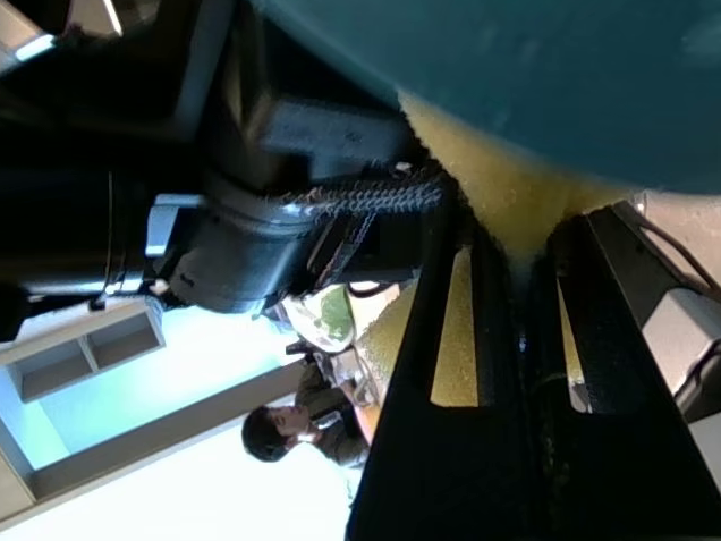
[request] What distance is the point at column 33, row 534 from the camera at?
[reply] 392.0 centimeters
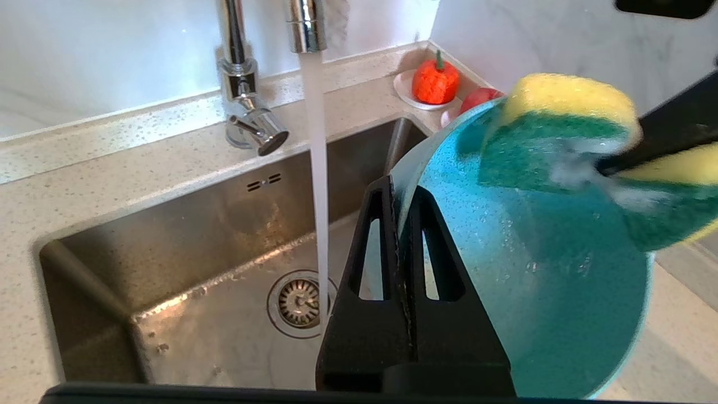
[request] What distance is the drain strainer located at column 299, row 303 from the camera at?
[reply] 58.5 centimeters
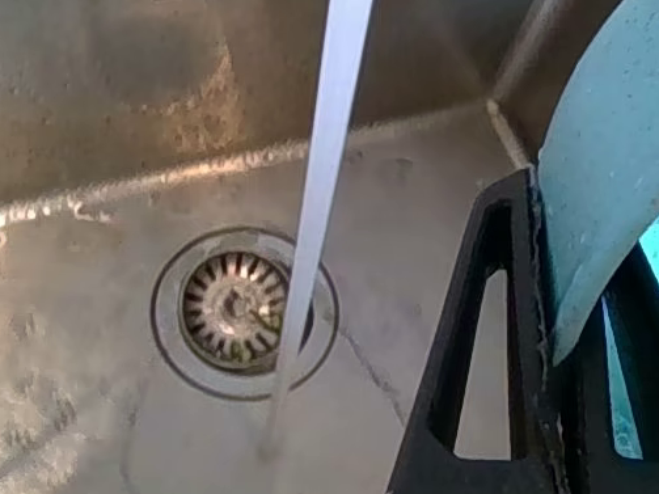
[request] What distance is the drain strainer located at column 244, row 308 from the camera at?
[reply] 56.0 centimeters
